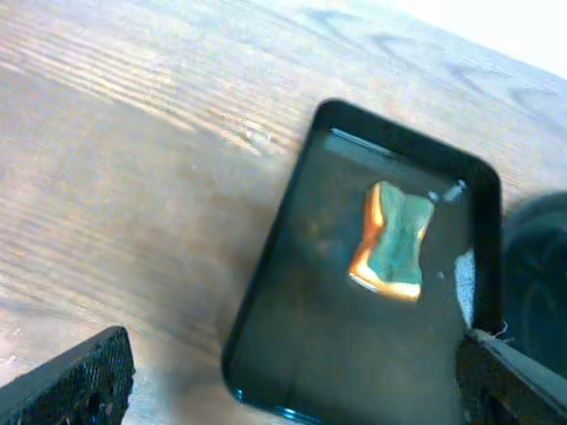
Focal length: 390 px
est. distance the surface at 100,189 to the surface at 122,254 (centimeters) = 5.8
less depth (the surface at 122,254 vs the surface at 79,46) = surface at 122,254
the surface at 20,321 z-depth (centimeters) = 24.1
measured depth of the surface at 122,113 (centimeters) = 33.9
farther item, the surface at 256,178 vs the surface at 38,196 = surface at 256,178
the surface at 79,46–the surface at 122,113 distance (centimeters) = 9.3
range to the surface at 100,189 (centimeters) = 29.8
